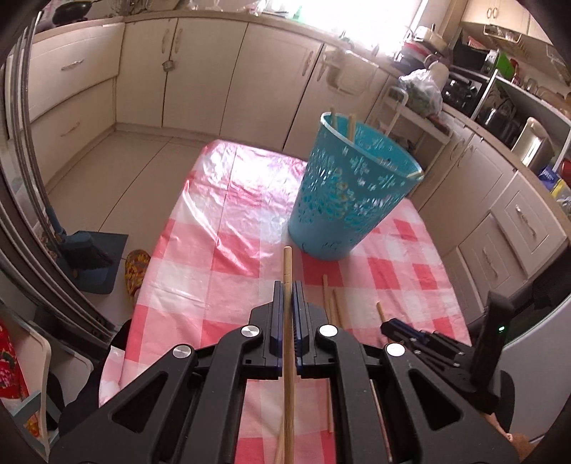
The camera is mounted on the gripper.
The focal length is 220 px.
The z-distance from the camera to the surface at (x=226, y=161) is 36.6 centimeters.
The distance of the surface at (x=179, y=312) from the surface at (x=99, y=202) is about 88.3 centimeters.
The real-world distance between the surface at (x=295, y=71) and the surface at (x=117, y=98) is approximately 106.2 centimeters.
The straight-line distance between the surface at (x=368, y=121) and the surface at (x=226, y=161) is 99.2 centimeters.
